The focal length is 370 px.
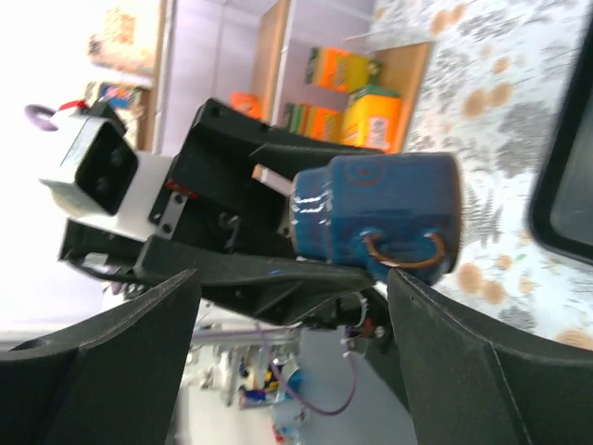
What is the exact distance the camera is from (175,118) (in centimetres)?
69.1

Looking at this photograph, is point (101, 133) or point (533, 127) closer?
point (101, 133)

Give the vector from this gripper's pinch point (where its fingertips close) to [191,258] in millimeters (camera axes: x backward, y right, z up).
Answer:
(-46, -55, 2)

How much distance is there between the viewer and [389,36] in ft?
2.337

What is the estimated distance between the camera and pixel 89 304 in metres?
0.832

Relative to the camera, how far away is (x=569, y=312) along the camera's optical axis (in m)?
0.358

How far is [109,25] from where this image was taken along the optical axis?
1.723ft

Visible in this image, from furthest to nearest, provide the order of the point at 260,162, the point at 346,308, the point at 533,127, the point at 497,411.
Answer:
1. the point at 346,308
2. the point at 533,127
3. the point at 260,162
4. the point at 497,411

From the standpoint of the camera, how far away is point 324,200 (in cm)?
17.8

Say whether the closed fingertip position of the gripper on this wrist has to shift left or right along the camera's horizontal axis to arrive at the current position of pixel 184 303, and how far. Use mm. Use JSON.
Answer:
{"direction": "left", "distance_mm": 37}

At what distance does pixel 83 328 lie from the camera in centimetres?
8.3

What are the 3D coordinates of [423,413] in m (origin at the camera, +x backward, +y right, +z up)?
(-0.104, 0.037, -0.054)

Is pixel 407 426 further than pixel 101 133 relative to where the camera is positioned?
Yes

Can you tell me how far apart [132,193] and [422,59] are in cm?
55.2

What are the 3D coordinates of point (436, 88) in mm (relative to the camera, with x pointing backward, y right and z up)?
(-573, 222, 219)

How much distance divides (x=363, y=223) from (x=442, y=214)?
3.5cm

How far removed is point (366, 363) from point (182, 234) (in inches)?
22.11

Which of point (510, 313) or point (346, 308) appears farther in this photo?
point (346, 308)

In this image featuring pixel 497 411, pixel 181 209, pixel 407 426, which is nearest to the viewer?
pixel 497 411

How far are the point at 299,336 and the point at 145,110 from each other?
695 mm

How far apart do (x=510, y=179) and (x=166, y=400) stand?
1.488 ft

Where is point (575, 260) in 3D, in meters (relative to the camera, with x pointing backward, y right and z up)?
(-0.336, 0.261, -0.031)

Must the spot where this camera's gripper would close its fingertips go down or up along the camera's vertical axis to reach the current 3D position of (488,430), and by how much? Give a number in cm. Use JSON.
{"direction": "down", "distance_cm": 2.1}

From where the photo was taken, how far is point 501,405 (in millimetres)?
65

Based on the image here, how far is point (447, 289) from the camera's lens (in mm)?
513

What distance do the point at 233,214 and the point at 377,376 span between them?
0.526 meters

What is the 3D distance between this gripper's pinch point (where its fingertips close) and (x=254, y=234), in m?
0.096
